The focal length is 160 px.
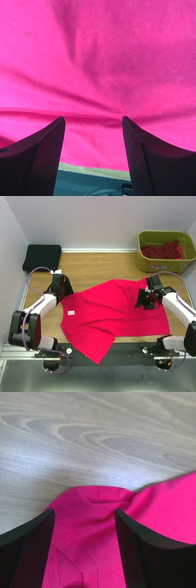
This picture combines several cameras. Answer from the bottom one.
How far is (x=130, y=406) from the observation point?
217 mm

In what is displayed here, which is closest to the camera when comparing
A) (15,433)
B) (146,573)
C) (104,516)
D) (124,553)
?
(146,573)

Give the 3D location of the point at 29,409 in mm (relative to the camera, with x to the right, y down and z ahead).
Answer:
(-80, -94, 183)

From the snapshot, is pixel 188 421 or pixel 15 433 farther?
pixel 188 421

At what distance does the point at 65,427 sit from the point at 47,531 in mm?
131

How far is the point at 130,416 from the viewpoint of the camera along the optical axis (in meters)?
0.218

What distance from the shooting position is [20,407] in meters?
0.180

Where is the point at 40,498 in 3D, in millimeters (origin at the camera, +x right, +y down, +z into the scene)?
(-71, 11, 194)

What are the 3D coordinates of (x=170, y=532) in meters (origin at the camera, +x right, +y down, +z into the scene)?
(0.111, 0.065, 0.246)

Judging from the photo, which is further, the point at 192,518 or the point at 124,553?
the point at 192,518

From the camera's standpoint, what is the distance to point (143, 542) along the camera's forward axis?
0.244 ft

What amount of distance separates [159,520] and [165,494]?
0.129ft

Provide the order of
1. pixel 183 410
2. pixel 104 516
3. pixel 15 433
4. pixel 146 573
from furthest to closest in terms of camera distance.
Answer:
1. pixel 183 410
2. pixel 104 516
3. pixel 15 433
4. pixel 146 573

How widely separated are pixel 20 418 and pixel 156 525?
0.227 meters

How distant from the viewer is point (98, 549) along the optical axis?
0.721 ft

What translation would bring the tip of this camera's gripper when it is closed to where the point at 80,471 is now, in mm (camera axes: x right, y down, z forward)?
(-10, -42, 57)

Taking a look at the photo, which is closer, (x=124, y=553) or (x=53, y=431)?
(x=124, y=553)

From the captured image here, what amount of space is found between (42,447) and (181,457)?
202mm

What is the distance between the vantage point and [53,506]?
194 mm

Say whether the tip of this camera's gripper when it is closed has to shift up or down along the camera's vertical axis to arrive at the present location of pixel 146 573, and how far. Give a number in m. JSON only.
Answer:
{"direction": "down", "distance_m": 0.018}

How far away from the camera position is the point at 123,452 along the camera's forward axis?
0.722 ft

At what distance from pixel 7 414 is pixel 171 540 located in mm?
203

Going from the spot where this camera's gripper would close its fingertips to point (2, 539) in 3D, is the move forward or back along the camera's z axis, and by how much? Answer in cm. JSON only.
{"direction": "back", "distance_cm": 7.2}

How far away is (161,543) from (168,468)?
19.4 cm

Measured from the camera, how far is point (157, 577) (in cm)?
6.3

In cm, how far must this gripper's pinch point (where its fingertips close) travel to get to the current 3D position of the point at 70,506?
5.4

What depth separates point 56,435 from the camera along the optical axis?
194 millimetres
